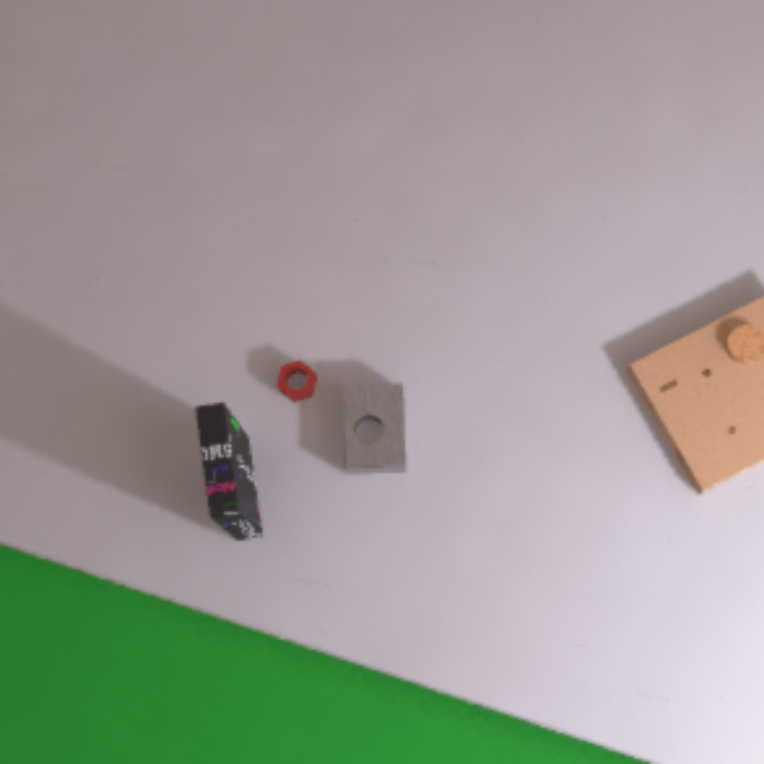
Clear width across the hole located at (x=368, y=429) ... 0.022 m
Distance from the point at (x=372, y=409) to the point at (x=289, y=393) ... 0.063 m
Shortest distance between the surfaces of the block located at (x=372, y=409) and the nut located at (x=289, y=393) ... 0.023 m
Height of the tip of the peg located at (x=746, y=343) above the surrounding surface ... 0.007 m
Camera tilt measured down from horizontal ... 73°
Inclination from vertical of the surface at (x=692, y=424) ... 90°
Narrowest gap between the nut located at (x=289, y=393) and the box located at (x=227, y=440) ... 0.041 m
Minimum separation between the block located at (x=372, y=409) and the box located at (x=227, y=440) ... 0.067 m
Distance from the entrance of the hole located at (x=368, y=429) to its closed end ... 0.014 m
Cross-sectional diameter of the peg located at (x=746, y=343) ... 0.028 m
